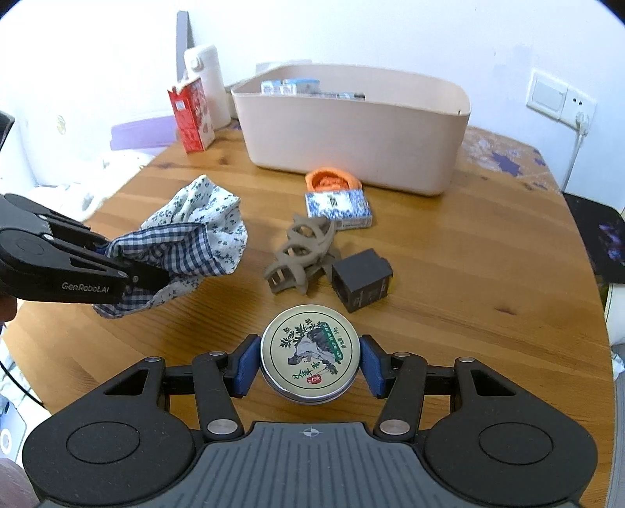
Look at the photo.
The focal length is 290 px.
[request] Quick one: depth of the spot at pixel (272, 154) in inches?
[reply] 13.0
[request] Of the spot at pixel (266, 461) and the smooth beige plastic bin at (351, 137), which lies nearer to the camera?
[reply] spot at pixel (266, 461)
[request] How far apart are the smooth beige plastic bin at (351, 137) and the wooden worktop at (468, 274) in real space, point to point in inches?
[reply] 7.1
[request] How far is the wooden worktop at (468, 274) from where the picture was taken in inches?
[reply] 9.5
